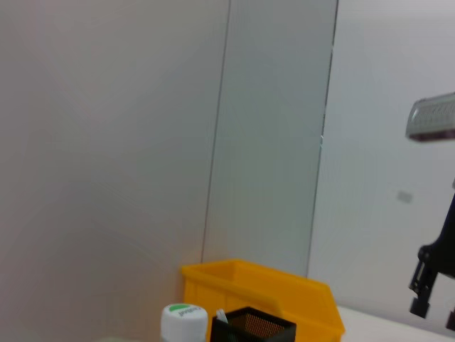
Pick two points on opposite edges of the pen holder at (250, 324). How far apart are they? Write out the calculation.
Real span ~ 9.7 cm
Opposite edges: (212, 324), (295, 324)
Span in the image = 295 - 212 = 83 px
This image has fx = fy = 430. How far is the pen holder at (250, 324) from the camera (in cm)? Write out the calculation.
Depth = focal length * real span / span in the image = 430 * 9.7 / 83 = 50.3 cm
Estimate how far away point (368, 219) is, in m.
0.978
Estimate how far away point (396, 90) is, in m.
0.957
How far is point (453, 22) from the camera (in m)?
0.903
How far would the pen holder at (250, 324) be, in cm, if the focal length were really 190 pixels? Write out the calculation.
Depth = focal length * real span / span in the image = 190 * 9.7 / 83 = 22.2 cm
